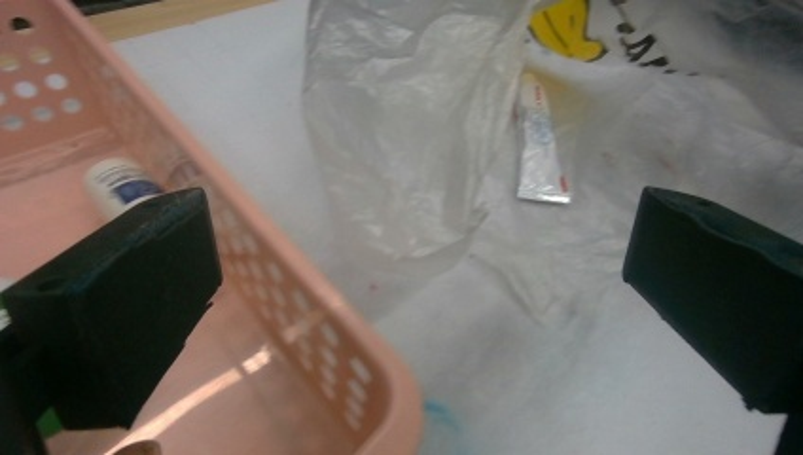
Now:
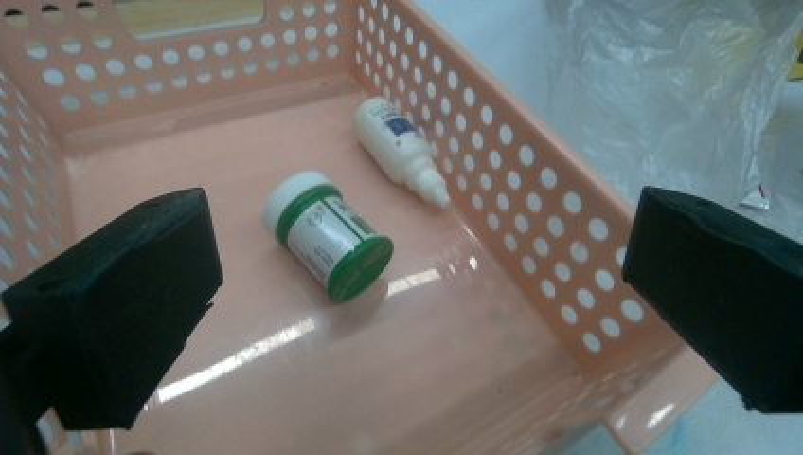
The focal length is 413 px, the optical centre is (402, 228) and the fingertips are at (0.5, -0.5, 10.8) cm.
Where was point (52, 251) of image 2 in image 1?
out of view
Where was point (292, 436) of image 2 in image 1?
out of view
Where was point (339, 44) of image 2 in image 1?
[78, 96]
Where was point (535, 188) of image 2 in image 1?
[271, 281]
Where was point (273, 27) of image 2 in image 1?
out of view
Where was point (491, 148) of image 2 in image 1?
[227, 231]
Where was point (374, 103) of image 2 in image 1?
[103, 167]
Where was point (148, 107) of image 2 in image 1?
out of view
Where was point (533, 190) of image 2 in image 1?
[272, 283]
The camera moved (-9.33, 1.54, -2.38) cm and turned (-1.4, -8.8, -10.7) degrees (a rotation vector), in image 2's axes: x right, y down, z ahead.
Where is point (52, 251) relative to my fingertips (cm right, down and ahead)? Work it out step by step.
Match in image 1: out of view, so can't triangulate
Depth by eye ~ 17.7 cm
Right of the camera ~ -15.2 cm
Down from the camera ~ 1.0 cm
Offset = (right, down, depth) - fingertips = (-15.2, 1.0, 17.7) - (0.5, -0.5, 10.8) = (-15.7, 1.5, 6.9) cm
Would closing now pinch that exact spot? no
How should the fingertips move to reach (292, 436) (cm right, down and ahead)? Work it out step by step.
Match in image 1: out of view, so can't triangulate
Depth by eye ~ 16.9 cm
Right of the camera = (x - centre x) * depth / focal length = (292 - 402) * 16.9 / 413 = -4.5 cm
Down from the camera = (y - centre y) * depth / focal length = (436 - 228) * 16.9 / 413 = 8.5 cm
Offset = (right, down, depth) - fingertips = (-4.5, 8.5, 16.9) - (0.5, -0.5, 10.8) = (-5.0, 9.0, 6.1) cm
Would closing now pinch that exact spot? no
